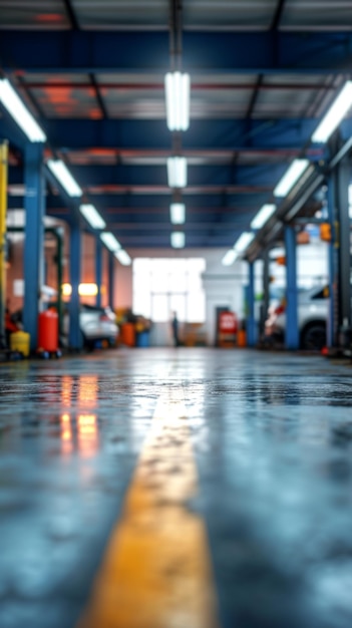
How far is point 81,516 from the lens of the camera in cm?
119

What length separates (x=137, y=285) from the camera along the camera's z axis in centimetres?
3322

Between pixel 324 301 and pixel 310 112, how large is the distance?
4.89 metres

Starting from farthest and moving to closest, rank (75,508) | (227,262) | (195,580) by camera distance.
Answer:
(227,262), (75,508), (195,580)

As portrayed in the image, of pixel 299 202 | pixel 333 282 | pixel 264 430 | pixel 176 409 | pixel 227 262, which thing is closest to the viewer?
pixel 264 430

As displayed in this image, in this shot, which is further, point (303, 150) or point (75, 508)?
point (303, 150)

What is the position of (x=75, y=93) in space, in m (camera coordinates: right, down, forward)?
(-1.85, -4.07, 11.75)

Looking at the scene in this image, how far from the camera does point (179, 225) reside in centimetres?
2297

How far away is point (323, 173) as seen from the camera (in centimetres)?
1200

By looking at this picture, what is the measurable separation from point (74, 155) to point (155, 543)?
15.0 meters

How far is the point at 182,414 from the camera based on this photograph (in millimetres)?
2789

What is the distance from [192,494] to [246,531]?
270 mm

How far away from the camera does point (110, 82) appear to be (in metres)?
11.4

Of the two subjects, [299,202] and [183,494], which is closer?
[183,494]

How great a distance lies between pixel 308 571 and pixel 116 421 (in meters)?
1.73

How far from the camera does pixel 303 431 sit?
2.27 metres

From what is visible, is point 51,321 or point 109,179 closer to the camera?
point 51,321

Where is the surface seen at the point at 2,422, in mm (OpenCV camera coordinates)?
(-689, 432, 2523)

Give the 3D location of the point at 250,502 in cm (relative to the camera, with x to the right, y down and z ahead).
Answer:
(15, 38, 128)

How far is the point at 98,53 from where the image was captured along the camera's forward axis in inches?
369

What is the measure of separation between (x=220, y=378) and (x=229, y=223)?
55.6 feet

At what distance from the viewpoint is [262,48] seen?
30.8 feet

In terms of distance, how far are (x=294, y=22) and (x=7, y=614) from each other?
10.0m
